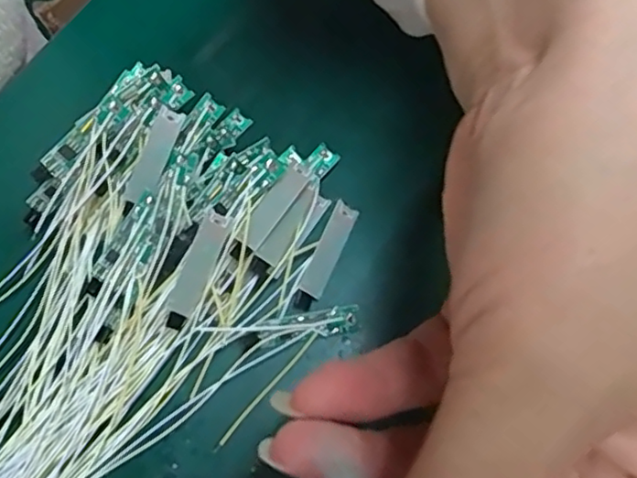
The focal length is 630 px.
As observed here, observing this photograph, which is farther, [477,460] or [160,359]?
[160,359]

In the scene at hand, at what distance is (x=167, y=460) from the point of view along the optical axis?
0.18m

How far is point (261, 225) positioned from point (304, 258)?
0.02 m

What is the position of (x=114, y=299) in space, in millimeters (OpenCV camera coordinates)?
(-62, 18, 188)

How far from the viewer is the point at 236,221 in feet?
0.62

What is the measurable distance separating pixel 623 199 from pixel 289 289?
0.386 ft

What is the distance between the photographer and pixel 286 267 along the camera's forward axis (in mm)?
198

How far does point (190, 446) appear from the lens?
18.6cm

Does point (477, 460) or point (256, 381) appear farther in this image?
point (256, 381)

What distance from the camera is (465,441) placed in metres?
0.10

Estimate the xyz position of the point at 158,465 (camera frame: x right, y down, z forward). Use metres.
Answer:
(-0.047, 0.067, 0.184)

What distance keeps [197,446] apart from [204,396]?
0.60 inches

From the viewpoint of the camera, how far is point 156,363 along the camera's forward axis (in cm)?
18.5

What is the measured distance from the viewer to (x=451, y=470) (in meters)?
0.10

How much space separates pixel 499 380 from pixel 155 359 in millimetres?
117

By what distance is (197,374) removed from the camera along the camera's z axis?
190mm

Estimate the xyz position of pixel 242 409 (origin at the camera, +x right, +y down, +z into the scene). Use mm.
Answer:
(-23, 52, 191)

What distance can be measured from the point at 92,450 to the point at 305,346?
2.70 inches

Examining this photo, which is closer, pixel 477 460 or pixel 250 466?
pixel 477 460

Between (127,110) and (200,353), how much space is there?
79mm

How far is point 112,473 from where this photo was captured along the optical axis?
182mm
